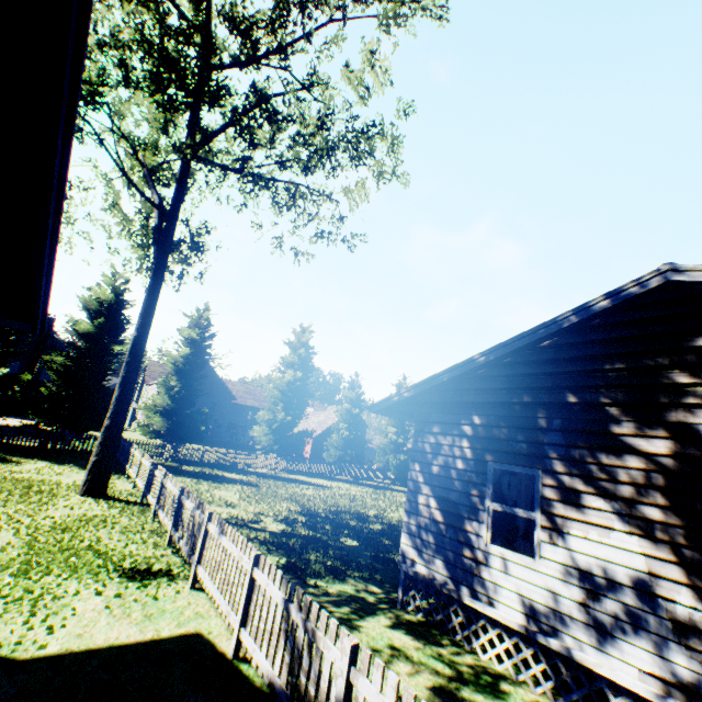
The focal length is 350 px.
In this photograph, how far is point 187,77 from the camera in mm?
13125

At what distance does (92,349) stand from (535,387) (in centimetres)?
2598

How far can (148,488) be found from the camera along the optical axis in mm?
12727

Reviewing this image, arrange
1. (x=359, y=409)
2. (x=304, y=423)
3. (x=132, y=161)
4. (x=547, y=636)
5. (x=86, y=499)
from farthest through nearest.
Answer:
(x=304, y=423), (x=359, y=409), (x=132, y=161), (x=86, y=499), (x=547, y=636)

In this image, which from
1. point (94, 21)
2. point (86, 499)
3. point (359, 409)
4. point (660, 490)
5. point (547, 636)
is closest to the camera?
point (660, 490)

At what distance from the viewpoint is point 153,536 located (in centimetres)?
940

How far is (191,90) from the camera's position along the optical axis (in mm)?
14125

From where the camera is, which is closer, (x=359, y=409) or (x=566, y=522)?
(x=566, y=522)

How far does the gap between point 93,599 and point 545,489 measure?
808 centimetres

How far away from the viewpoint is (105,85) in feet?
45.7

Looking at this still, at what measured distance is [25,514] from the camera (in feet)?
30.5

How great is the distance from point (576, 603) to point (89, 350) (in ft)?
89.4

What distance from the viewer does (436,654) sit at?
6086mm

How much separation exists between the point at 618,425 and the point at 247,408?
210 feet

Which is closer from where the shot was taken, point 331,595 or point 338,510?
point 331,595

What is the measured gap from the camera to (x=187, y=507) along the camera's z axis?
8.81 metres

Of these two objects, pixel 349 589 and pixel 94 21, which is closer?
pixel 349 589

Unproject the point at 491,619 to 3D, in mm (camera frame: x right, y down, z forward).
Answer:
(2536, 4826, 6316)

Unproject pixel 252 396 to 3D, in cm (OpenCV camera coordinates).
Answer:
(-1890, 876, 6756)

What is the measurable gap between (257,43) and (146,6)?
3.63 meters

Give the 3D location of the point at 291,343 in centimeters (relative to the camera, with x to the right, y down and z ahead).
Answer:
(-584, -70, 3428)

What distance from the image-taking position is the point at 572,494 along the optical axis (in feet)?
19.1

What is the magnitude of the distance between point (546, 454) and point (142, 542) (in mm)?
9599
